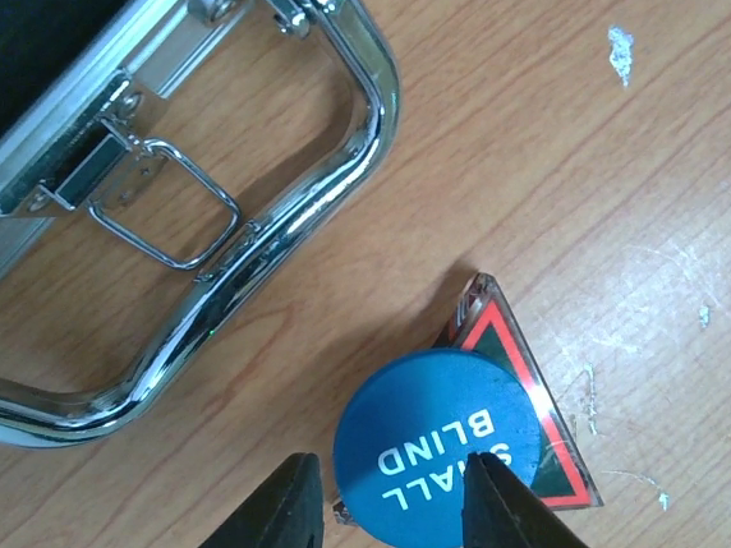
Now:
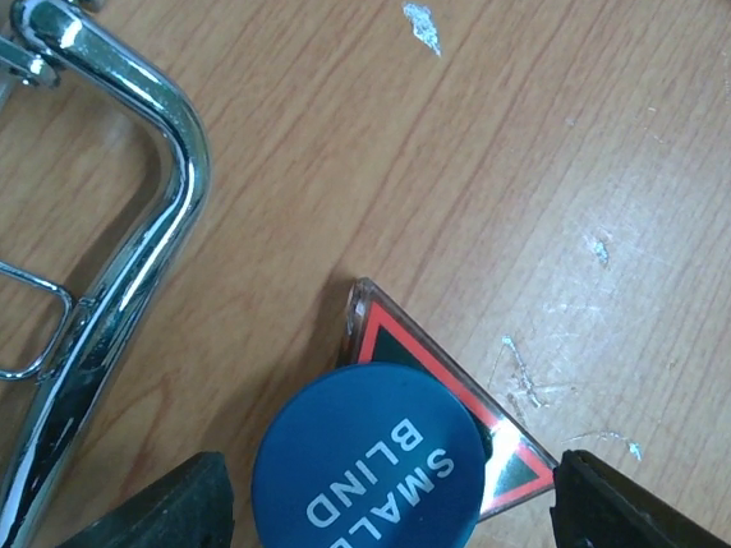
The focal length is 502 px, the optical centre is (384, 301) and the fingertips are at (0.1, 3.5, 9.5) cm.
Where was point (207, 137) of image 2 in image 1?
[400, 111]
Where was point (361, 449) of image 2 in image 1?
[440, 422]
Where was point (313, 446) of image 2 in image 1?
[402, 406]
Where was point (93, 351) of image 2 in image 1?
[246, 271]
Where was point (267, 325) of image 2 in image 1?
[389, 287]
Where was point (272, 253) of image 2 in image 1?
[414, 226]
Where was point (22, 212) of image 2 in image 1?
[220, 126]
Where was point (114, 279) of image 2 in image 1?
[281, 214]
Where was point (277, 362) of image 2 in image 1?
[387, 322]
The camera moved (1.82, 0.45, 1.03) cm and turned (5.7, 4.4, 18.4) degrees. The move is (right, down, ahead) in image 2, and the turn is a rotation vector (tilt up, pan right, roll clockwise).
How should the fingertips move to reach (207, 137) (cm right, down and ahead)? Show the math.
In image 1: (400, 111)
Lens distortion: small
Corrected for the turn = (400, 111) rotated by (-5.7, -4.4, -18.4) degrees = (311, 175)
Disparity in x = 311 − 207 = 104 px
Pixels from centre = 311 − 384 = -73 px
Depth = (focal length × move right − pixels from centre × move ahead) ÷ disparity = (502 × 1.82 − (-73) × 1.03) ÷ 104 = (913.64 − (-75.19)) ÷ 104 = 988.83 ÷ 104 = 9.5 cm
Right of the camera = (x − centre x) × depth ÷ focal length = (207 − 384) × 9.5 ÷ 502 = -3.3 cm
Down from the camera = (y − centre y) × depth ÷ focal length = (137 − 301) × 9.5 ÷ 502 = -3.1 cm
Offset = (right, down, depth) − fingertips = (-3.3, -3.1, 9.5) − (0.1, 3.5, 9.5) = (-3.4, -6.6, 0.0) cm
Is that point where the fingertips would close? no
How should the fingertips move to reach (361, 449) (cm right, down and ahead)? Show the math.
In image 1: (440, 422)
Lens distortion: small
Corrected for the turn = (440, 422) rotated by (-5.7, -4.4, -18.4) degrees = (447, 456)
Disparity in x = 447 − 361 = 86 px
Pixels from centre = 447 − 384 = 63 px
Depth = (focal length × move right − pixels from centre × move ahead) ÷ disparity = (502 × 1.82 − 63 × 1.03) ÷ 86 = (913.64 − 64.89) ÷ 86 = 848.75 ÷ 86 = 9.9 cm
Right of the camera = (x − centre x) × depth ÷ focal length = (361 − 384) × 9.9 ÷ 502 = -0.5 cm
Down from the camera = (y − centre y) × depth ÷ focal length = (449 − 301) × 9.9 ÷ 502 = 2.9 cm
Offset = (right, down, depth) − fingertips = (-0.5, 2.9, 9.9) − (0.1, 3.5, 9.5) = (-0.6, -0.6, 0.4) cm
Is that point where the fingertips would close? maybe
